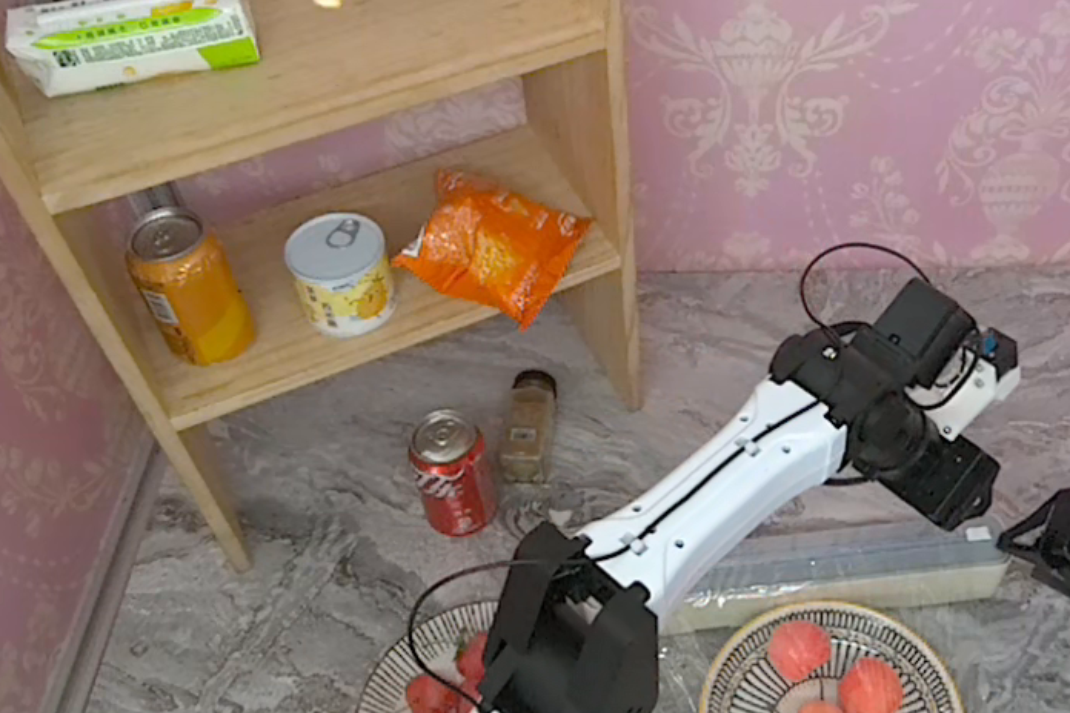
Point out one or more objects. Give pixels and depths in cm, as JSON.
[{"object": "red cola can", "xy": [451, 461], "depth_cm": 95.2}, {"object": "green white carton box", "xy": [176, 26], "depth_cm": 72.3}, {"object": "white yellow tin can", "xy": [338, 260], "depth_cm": 87.0}, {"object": "orange snack bag", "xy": [480, 242], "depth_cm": 89.0}, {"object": "wooden two-tier shelf", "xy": [423, 152], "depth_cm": 112.8}, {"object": "orange drink can", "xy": [182, 269], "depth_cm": 79.7}]
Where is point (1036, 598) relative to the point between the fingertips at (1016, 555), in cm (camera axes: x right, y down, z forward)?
2.5, 4.1, 2.6
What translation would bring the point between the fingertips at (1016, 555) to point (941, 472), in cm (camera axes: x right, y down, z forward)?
-8.6, -7.7, -10.2
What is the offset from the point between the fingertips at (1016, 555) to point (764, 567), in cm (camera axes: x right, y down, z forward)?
-21.4, 0.6, -2.7
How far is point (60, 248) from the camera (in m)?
0.703
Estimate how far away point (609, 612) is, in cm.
61.5
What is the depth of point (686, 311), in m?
1.209
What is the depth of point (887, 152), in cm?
113.6
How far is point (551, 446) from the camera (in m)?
1.083
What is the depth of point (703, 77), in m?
1.066
